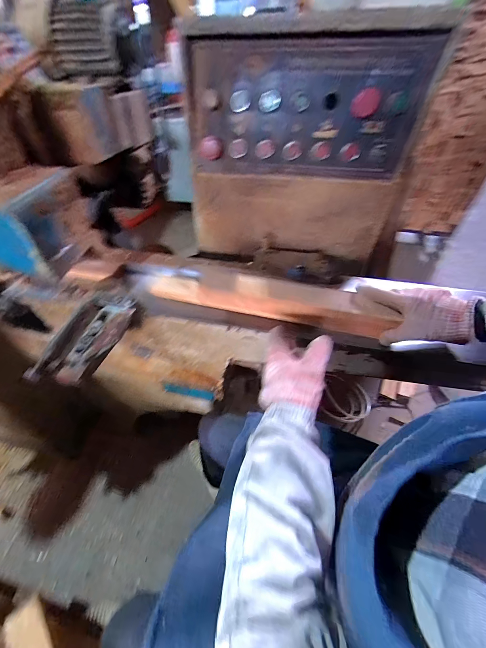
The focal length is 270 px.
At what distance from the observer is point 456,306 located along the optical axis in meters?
0.45

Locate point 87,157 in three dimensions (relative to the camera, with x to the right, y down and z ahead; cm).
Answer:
(-42.0, -44.1, 71.0)

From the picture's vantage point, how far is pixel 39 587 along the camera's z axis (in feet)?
2.51

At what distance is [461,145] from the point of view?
1744 mm

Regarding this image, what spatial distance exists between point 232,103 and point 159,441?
1.16 meters

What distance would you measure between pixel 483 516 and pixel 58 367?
555 millimetres

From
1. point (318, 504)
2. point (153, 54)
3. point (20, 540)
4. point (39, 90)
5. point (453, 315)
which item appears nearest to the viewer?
point (318, 504)

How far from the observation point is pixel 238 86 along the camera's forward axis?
52.1cm

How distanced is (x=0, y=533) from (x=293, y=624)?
125.7 centimetres

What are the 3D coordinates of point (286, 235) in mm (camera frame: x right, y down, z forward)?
(104, -218, 694)

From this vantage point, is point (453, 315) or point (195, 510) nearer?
point (453, 315)

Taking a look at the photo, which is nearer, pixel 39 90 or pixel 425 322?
pixel 425 322

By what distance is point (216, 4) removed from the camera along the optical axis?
1.99m

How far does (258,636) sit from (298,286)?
0.46 meters

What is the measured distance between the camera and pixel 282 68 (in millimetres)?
506

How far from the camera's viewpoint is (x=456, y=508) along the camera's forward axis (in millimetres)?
179

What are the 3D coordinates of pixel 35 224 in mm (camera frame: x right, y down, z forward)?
(-398, -187, 491)

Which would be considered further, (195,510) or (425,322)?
(195,510)

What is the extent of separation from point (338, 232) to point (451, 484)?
0.58 meters

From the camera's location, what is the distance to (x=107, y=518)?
36.83 inches

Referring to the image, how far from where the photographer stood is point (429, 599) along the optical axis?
149 mm

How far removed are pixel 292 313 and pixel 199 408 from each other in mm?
487

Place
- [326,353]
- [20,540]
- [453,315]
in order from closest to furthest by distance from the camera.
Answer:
[326,353]
[453,315]
[20,540]
